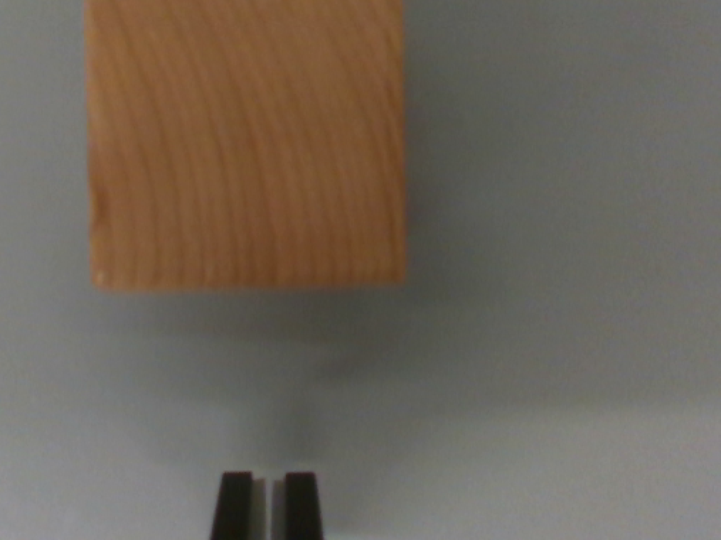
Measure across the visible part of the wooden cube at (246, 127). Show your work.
Physical size ≈ 4.2 cm
Edge pixels: (88, 131), (401, 125)
Size in pixels = √((401 − 88)² + (131 − 125)²) = 313 px
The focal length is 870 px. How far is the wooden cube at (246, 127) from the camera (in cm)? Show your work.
Distance = focal length × physical size / size in pixels = 870 × 4.2 / 313 = 11.7 cm
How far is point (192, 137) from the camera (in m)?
0.118
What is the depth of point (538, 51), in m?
0.164
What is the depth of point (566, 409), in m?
0.164
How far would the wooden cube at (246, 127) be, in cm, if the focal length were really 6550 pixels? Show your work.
Distance = focal length × physical size / size in pixels = 6550 × 4.2 / 313 = 87.9 cm
